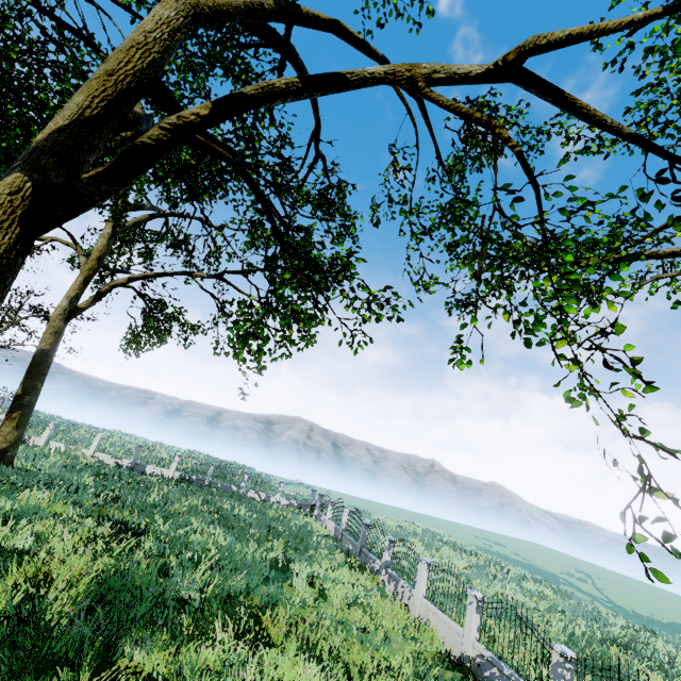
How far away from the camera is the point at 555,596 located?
25.0 meters

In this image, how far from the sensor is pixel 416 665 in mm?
10500

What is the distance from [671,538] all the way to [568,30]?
7155 mm

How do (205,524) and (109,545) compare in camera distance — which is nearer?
(109,545)

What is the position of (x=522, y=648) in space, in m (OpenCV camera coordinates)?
(7.29, 12.31, 13.61)

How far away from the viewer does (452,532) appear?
52.3m

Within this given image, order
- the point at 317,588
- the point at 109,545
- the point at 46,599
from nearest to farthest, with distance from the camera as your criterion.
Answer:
the point at 46,599
the point at 109,545
the point at 317,588

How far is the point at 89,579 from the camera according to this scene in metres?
9.50

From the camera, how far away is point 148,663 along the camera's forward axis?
732cm

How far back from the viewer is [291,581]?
46.9ft

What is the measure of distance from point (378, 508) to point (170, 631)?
5457 cm

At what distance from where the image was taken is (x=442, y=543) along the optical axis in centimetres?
3472

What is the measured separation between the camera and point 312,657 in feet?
29.4

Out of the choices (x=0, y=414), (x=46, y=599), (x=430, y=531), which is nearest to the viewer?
(x=46, y=599)

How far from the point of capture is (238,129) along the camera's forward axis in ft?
41.2

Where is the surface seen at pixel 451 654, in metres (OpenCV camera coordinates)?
(3.86, 10.92, 11.83)

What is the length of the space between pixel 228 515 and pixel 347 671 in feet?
49.5

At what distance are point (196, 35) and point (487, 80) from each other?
1355 cm

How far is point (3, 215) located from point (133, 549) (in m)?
13.4

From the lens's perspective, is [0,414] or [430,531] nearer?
[0,414]

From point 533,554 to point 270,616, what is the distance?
193 feet

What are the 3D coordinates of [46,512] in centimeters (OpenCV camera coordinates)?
(-1181, 690, 1367)

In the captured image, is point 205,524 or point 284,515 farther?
point 284,515
